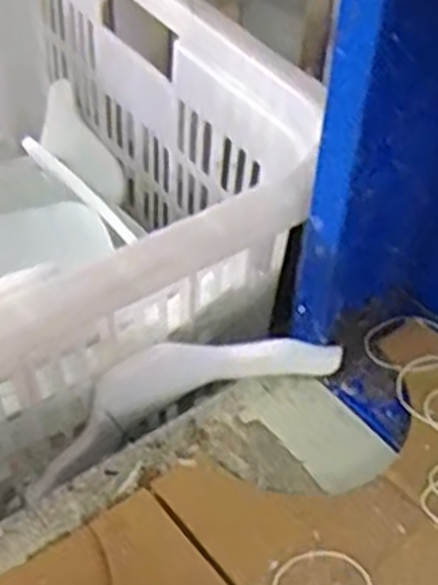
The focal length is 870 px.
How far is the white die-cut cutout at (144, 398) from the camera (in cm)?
61.5
